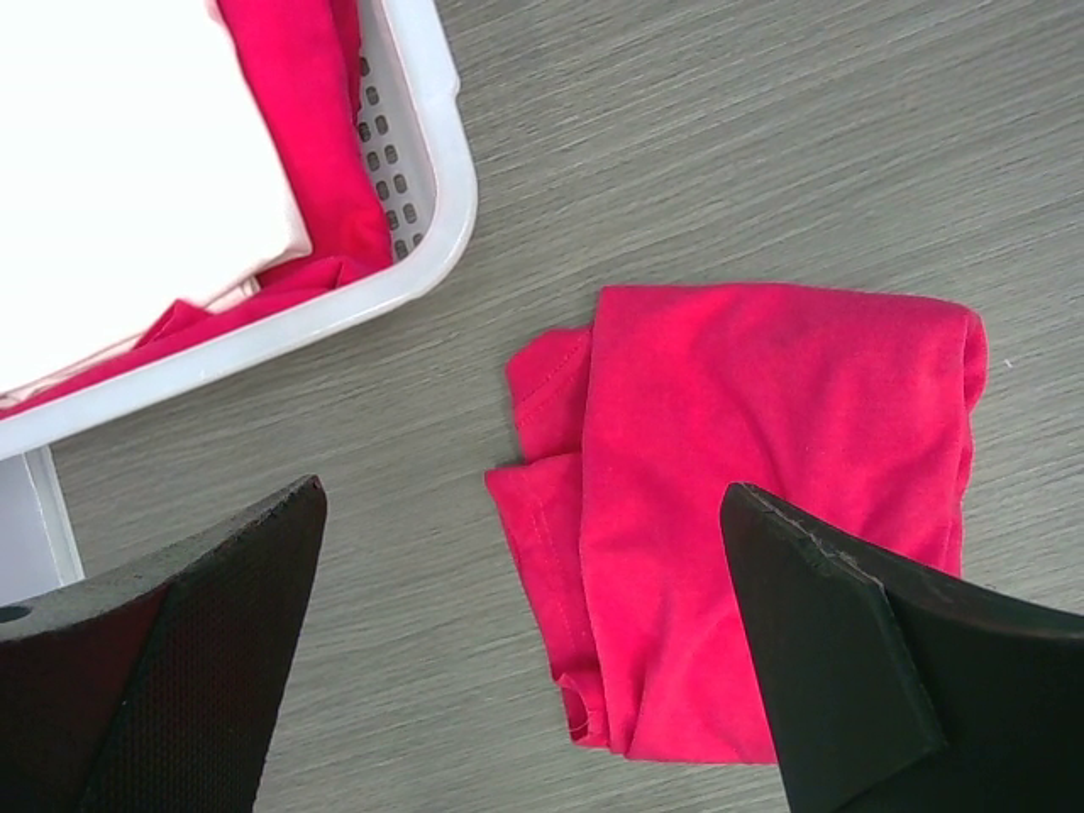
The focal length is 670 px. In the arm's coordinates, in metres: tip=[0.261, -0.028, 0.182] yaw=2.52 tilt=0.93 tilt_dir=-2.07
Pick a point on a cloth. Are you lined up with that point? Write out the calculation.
Cloth: at (834, 398)
Spot straight below the gripper: (583, 468)
Error right in the picture ~ 0.098 m
Error up in the picture ~ 0.028 m
Picture right, in the arm's axes = (cos(yaw), sin(yaw)) = (cos(2.52), sin(2.52)) = (-0.813, 0.582)
Picture up, in the arm's axes = (-sin(yaw), cos(yaw)) = (-0.582, -0.813)
Move = error right * picture right + error up * picture up = 0.098 * (-0.813, 0.582) + 0.028 * (-0.582, -0.813) = (-0.096, 0.034) m
New position = tip + move = (0.261, -0.028) + (-0.096, 0.034) = (0.165, 0.006) m
Length of the move = sqrt((-0.096)**2 + 0.034**2) = 0.102 m
Lined up (within 0.02 m)? 0.102 >= 0.02, so no
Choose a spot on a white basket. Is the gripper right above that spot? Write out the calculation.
White basket: at (400, 80)
Spot straight below the gripper: (583, 468)
Error right in the picture ~ -0.057 m
Error up in the picture ~ 0.138 m
Picture right, in the arm's axes = (cos(yaw), sin(yaw)) = (cos(2.52), sin(2.52)) = (-0.813, 0.582)
Picture up, in the arm's axes = (-sin(yaw), cos(yaw)) = (-0.582, -0.813)
Move = error right * picture right + error up * picture up = -0.057 * (-0.813, 0.582) + 0.138 * (-0.582, -0.813) = (-0.034, -0.145) m
New position = tip + move = (0.261, -0.028) + (-0.034, -0.145) = (0.227, -0.173) m
Length of the move = sqrt((-0.034)**2 + (-0.145)**2) = 0.149 m
Lined up (within 0.02 m)? 0.149 >= 0.02, so no
